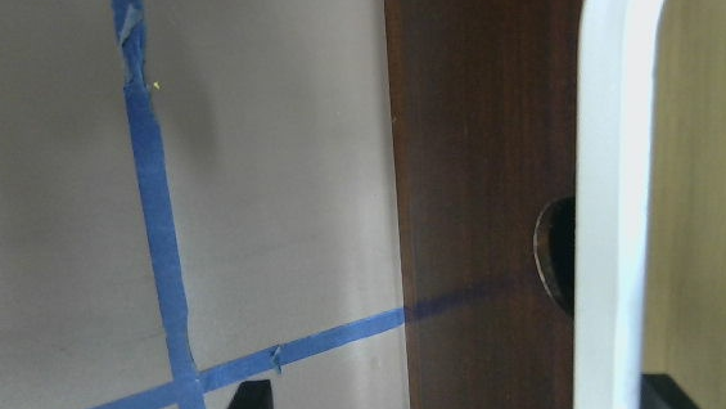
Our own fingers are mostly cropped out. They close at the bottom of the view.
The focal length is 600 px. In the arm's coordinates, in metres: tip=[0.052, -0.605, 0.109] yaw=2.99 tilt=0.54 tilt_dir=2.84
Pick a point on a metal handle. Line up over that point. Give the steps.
Metal handle: at (621, 212)
Spot straight below the gripper: (300, 267)
Gap right in the image ≈ 0.009 m
Gap up in the image ≈ 0.057 m
Image right, in the arm's axes = (cos(yaw), sin(yaw)) = (cos(2.99), sin(2.99)) = (-0.989, 0.151)
Image up, in the arm's axes = (-sin(yaw), cos(yaw)) = (-0.151, -0.989)
Move = gap right × image right + gap up × image up = 0.009 × (-0.989, 0.151) + 0.057 × (-0.151, -0.989) = (-0.018, -0.055) m
Target = tip + move = (0.052, -0.605) + (-0.018, -0.055) = (0.034, -0.660) m
Length of the move = √((-0.018)² + (-0.055)²) = 0.058 m
Lined up before moving (within 0.02 m)? 0.058 ≥ 0.02, so no
